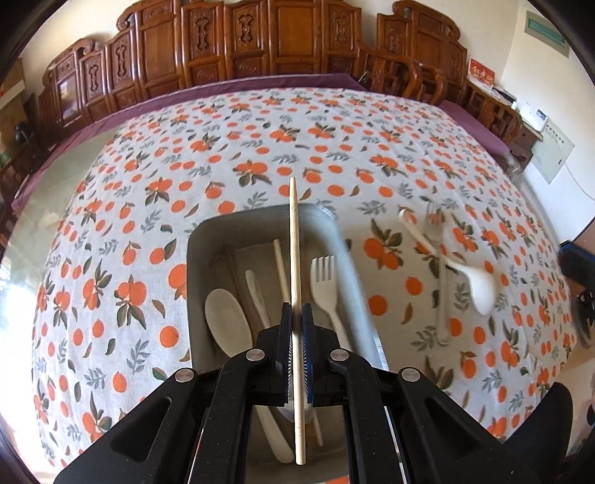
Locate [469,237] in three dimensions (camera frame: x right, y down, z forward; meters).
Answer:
(0.244, -0.023, 0.257)

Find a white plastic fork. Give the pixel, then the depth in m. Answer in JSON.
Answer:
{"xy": [327, 283], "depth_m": 0.203}

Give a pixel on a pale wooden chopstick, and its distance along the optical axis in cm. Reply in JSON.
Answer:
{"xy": [295, 242], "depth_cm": 15.0}

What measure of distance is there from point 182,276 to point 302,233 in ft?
0.428

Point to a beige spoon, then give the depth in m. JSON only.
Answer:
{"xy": [227, 320], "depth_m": 0.173}

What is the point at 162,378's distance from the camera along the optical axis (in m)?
0.157

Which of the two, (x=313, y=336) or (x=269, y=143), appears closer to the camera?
(x=313, y=336)

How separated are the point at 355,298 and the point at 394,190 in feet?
0.643

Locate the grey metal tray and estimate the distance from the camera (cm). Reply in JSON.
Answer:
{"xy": [197, 246], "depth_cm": 17.9}

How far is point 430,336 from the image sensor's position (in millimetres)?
188

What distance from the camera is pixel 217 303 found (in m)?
0.175

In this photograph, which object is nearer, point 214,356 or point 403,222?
point 214,356

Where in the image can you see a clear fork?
(435,231)

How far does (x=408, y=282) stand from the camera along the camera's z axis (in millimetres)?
219

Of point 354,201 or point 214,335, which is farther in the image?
point 354,201

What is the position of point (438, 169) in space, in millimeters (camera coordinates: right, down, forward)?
(253, -150, 334)

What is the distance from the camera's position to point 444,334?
18.8 cm

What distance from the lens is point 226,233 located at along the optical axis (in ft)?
0.662

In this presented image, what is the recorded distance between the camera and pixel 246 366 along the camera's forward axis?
0.073 metres

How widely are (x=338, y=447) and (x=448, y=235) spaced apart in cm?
27.4

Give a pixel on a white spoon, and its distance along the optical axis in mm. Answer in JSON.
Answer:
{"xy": [476, 283], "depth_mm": 197}

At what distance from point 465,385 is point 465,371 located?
0.015 m

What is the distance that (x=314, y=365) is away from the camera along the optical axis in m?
0.076
